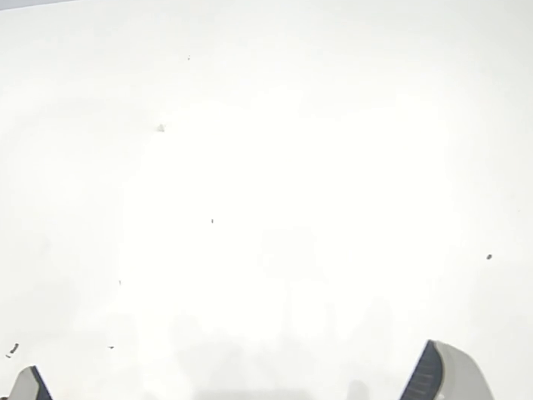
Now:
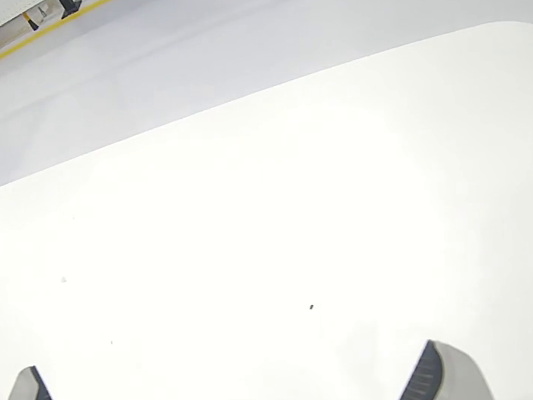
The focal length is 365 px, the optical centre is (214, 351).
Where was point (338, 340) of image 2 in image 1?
[520, 304]
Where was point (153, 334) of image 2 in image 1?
[274, 227]
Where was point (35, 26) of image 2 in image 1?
out of view
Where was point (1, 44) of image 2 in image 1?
out of view
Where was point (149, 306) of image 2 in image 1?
[276, 191]
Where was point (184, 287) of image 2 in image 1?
[328, 182]
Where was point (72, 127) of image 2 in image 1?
out of view
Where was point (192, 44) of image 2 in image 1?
out of view
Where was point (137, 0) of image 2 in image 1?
out of view
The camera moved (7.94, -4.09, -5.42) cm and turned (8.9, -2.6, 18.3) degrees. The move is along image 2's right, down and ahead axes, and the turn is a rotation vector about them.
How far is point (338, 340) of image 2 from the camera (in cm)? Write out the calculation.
Match in image 1: (520, 304)
Lens distortion: small
With the camera's turn undone = (520, 304) rotated by (-8.9, 2.6, -18.3) degrees = (518, 262)
Disparity in x = 518 - 338 = 180 px
Pixels from centre = 518 - 214 = 304 px
Depth = (focal length × move right - pixels from centre × move ahead) / disparity = (365 × 7.94 - 304 × (-5.42)) / 180 = (2898.1 - (-1647.68)) / 180 = 4545.78 / 180 = 25.3 cm
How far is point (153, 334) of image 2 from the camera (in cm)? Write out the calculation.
Match in image 1: (274, 227)
Lens distortion: small
With the camera's turn undone = (274, 227) rotated by (-8.9, 2.6, -18.3) degrees = (256, 272)
Disparity in x = 256 - 153 = 103 px
Pixels from centre = 256 - 214 = 42 px
Depth = (focal length × move right - pixels from centre × move ahead) / disparity = (365 × 7.94 - 42 × (-5.42)) / 103 = (2898.1 - (-227.64)) / 103 = 3125.74 / 103 = 30.3 cm
